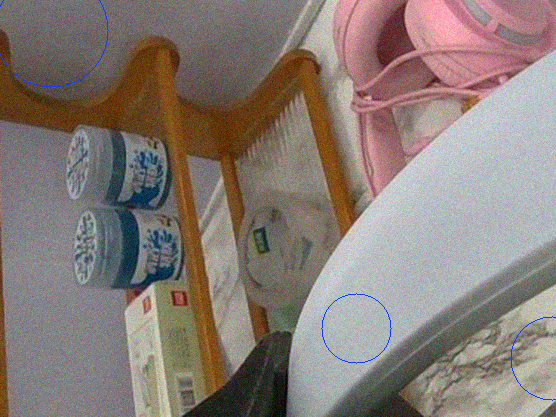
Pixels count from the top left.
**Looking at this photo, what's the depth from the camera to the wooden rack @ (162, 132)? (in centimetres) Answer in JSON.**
{"answer_cm": 56.0}

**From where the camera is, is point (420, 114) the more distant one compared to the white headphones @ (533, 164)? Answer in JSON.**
{"answer": true}

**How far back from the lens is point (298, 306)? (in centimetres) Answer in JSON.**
{"answer_cm": 54.6}

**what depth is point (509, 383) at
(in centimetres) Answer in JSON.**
{"answer_cm": 38.9}

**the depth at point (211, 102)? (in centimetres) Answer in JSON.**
{"answer_cm": 70.2}

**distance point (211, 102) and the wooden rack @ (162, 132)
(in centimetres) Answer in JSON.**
{"answer_cm": 15.5}

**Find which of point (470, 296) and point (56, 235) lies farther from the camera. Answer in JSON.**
{"answer": "point (56, 235)"}

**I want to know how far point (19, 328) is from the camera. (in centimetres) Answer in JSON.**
{"answer_cm": 68.4}

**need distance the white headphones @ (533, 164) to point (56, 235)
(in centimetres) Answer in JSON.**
{"answer_cm": 75.8}

